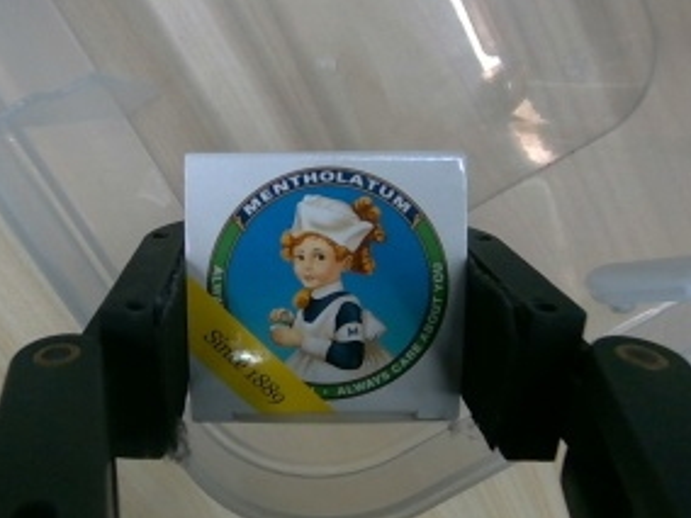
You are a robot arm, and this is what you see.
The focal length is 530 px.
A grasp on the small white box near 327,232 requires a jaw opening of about 1.7 inches.
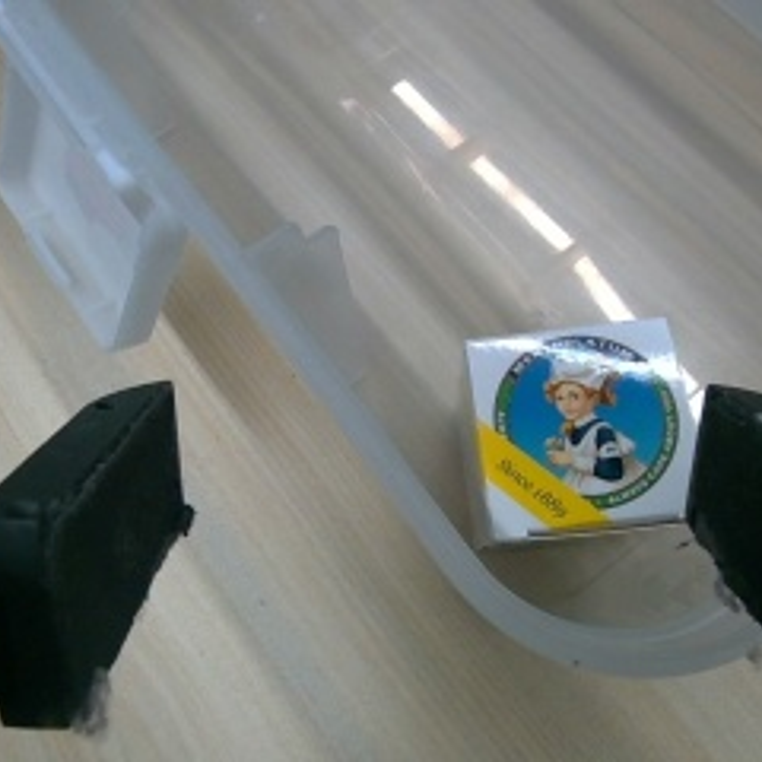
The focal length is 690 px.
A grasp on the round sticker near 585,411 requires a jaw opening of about 1.5 inches.
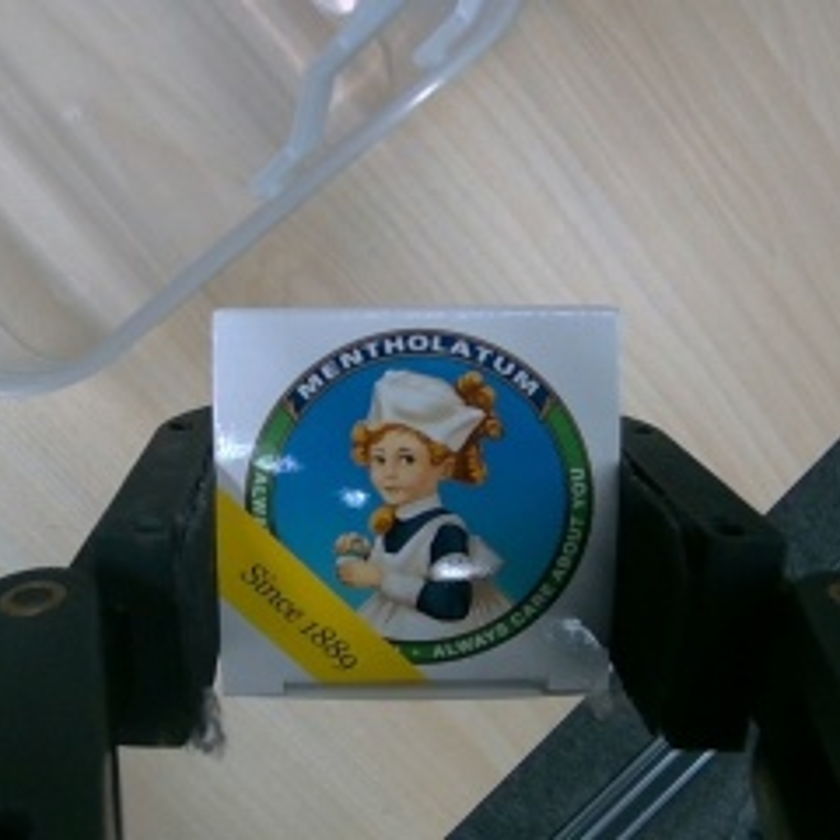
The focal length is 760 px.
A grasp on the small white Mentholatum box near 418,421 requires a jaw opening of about 1.8 inches.
